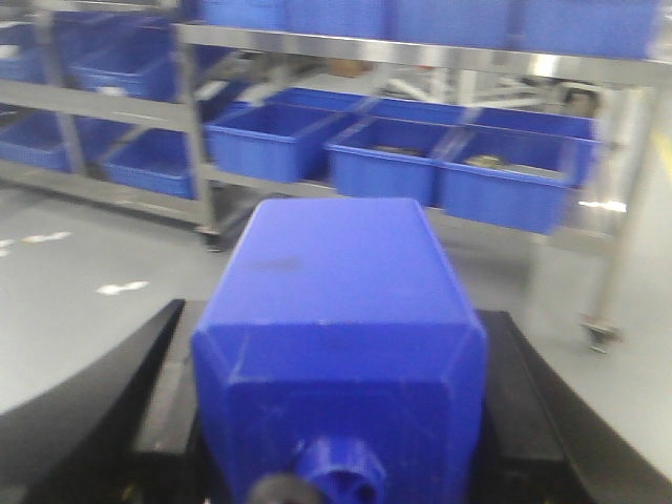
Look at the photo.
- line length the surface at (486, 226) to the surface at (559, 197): 0.2 m
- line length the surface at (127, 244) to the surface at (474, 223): 1.5 m
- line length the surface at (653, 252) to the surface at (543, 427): 2.4 m
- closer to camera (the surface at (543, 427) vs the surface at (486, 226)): the surface at (543, 427)
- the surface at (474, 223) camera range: 1.5 m
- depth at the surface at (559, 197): 1.4 m
